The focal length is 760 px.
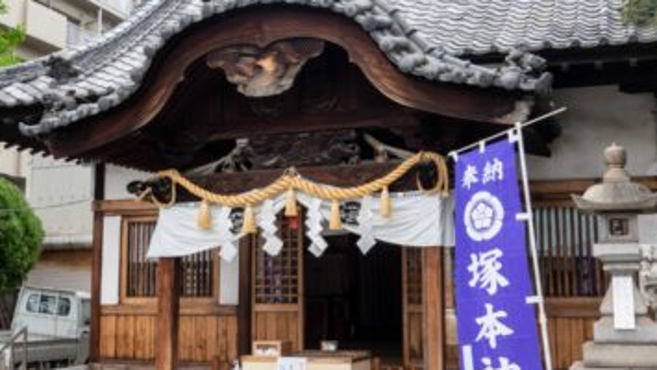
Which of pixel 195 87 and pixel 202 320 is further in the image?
pixel 202 320

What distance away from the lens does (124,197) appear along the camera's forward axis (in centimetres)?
1081

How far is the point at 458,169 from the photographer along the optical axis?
6.55 metres

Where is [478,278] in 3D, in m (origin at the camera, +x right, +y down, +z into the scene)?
(1.21, 0.75, 6.24)

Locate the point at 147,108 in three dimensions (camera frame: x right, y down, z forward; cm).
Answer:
(-184, -78, 769)

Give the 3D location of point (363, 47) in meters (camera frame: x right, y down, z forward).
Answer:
(0.32, -1.29, 7.14)

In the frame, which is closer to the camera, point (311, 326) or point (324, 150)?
point (324, 150)

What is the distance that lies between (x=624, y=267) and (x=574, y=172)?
2626 mm

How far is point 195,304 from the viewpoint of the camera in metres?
10.3

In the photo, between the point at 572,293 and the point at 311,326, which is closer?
the point at 572,293

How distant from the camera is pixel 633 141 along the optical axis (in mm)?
8822

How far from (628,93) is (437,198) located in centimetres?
309

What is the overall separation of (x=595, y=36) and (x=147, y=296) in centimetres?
661

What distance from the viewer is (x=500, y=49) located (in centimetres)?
801

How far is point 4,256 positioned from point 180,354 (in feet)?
35.3

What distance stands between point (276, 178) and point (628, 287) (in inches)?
138

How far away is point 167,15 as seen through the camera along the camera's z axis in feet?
42.4

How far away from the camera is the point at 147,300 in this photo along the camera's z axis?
34.5 ft

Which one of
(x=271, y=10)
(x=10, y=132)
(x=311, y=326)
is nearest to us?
(x=271, y=10)

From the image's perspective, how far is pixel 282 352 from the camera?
8.59m

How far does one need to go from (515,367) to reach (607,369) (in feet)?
2.63

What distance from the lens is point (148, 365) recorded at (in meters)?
10.4

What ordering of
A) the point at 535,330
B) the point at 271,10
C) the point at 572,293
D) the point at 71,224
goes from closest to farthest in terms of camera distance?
the point at 535,330, the point at 271,10, the point at 572,293, the point at 71,224
